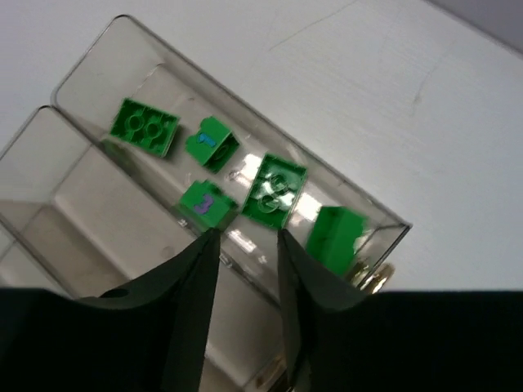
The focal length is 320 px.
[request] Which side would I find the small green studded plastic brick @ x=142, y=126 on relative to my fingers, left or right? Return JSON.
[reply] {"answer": "left"}
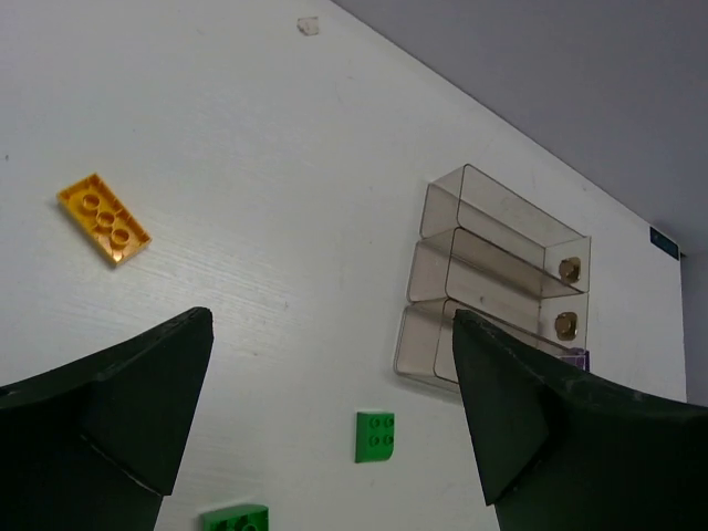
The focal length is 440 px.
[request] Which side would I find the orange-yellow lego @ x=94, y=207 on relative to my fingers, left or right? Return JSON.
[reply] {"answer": "left"}
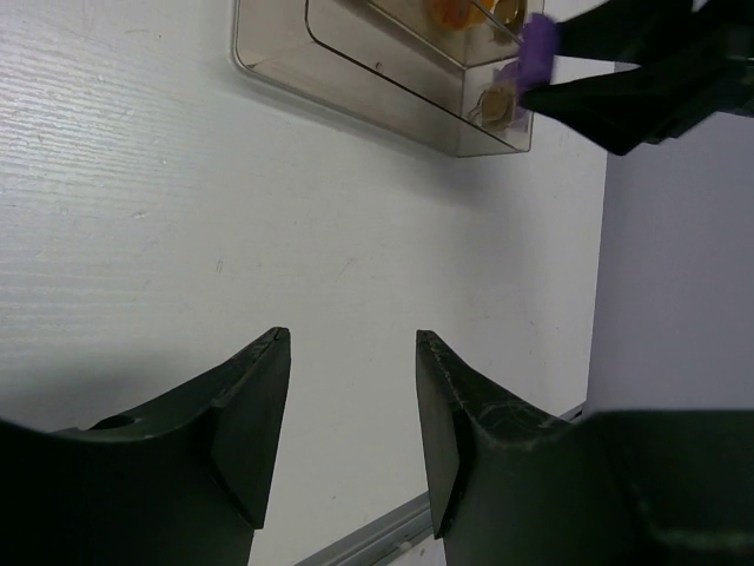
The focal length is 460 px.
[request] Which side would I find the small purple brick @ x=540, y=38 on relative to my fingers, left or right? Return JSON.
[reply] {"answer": "right"}
